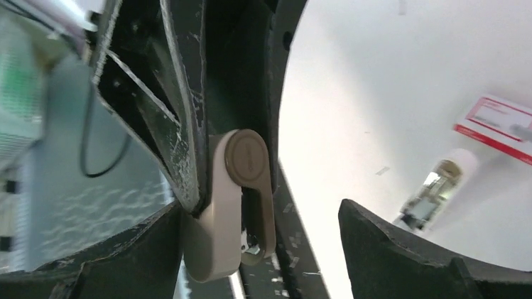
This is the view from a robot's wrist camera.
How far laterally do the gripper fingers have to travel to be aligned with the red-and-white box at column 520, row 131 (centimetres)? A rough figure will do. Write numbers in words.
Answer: right twenty centimetres
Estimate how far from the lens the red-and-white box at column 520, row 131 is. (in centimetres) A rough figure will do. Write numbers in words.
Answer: twenty-four centimetres
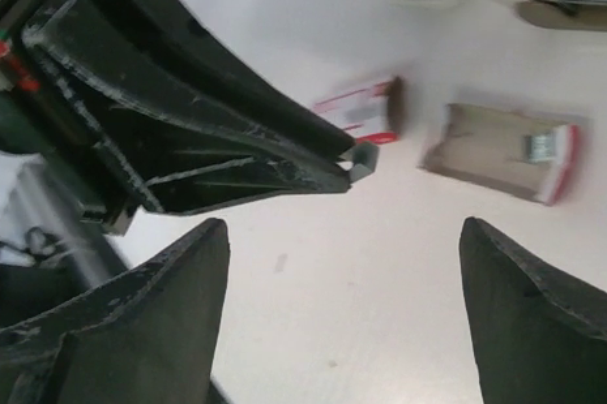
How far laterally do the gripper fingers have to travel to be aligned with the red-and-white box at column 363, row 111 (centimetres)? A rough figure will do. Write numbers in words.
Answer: right one centimetre
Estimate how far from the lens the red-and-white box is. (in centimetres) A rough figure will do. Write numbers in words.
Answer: thirty-two centimetres
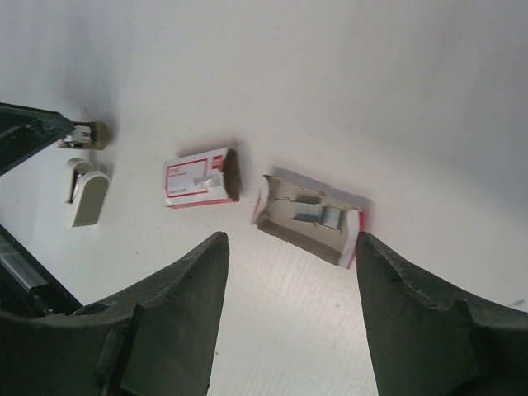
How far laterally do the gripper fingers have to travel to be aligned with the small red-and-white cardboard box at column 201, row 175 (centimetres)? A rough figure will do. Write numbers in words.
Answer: left seven centimetres
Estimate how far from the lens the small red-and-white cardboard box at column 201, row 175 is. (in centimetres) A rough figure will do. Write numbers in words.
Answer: twenty-six centimetres
